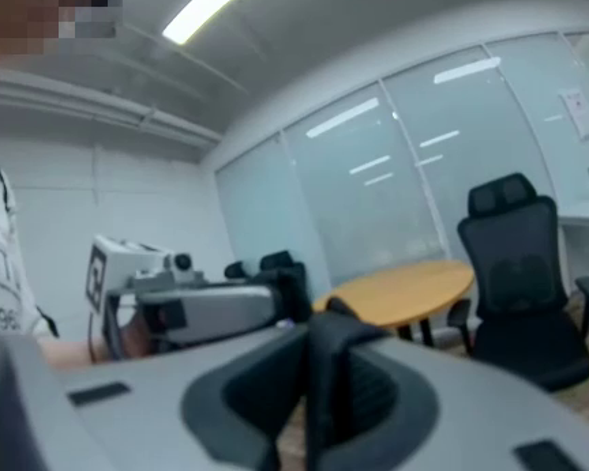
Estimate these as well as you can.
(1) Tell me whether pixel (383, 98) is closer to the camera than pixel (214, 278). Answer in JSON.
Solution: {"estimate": true}
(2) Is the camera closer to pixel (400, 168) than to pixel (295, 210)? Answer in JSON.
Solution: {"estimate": true}
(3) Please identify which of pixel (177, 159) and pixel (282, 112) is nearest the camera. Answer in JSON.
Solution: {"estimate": "pixel (282, 112)"}
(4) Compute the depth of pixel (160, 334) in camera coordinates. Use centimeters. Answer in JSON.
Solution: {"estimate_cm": 13}
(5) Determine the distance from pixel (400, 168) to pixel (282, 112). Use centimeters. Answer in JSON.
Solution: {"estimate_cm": 135}
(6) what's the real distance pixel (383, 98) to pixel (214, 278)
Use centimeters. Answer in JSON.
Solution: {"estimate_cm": 251}
